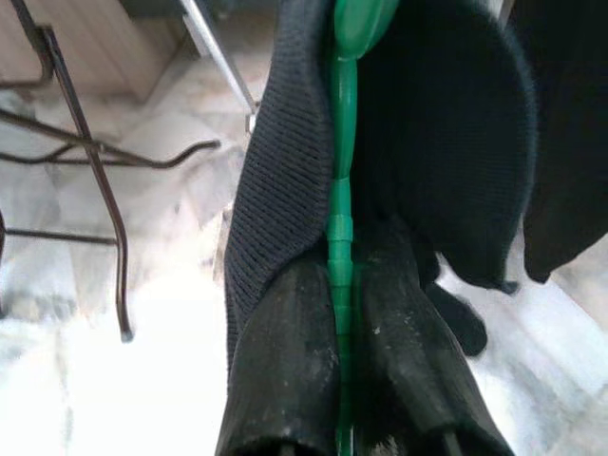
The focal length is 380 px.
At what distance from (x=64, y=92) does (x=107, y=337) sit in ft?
1.751

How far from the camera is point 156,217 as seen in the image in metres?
1.018

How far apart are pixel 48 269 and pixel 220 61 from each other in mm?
773

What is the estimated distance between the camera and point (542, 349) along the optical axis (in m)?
0.693

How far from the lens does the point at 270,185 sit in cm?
8.2

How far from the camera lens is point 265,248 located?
83 mm

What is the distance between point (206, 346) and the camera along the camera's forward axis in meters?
0.810

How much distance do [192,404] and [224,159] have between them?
2.087ft

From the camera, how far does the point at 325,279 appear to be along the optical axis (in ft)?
0.236

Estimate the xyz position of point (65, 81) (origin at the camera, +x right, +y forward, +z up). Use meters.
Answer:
(-0.437, 0.690, 0.270)

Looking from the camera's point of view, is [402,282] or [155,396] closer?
[402,282]

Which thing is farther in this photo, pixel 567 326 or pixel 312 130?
pixel 567 326

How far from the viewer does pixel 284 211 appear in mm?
80

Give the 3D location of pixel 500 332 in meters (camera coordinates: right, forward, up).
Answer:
(0.380, 0.718, -0.202)

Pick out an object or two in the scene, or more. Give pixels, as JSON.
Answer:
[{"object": "thin green plastic hanger", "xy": [340, 204]}]

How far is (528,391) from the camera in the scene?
0.665m

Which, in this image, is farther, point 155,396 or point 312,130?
point 155,396

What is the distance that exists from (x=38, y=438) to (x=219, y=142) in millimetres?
831
